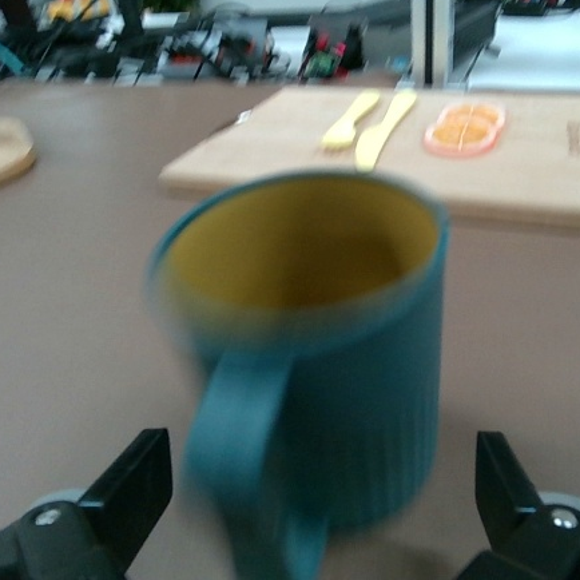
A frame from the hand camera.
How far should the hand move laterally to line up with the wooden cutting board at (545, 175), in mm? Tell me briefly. Around 141 millimeters right.
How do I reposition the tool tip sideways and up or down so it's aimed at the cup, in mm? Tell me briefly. About 11 millimeters left and 53 millimeters up.
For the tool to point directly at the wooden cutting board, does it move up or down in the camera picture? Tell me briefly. Up, in the camera frame.
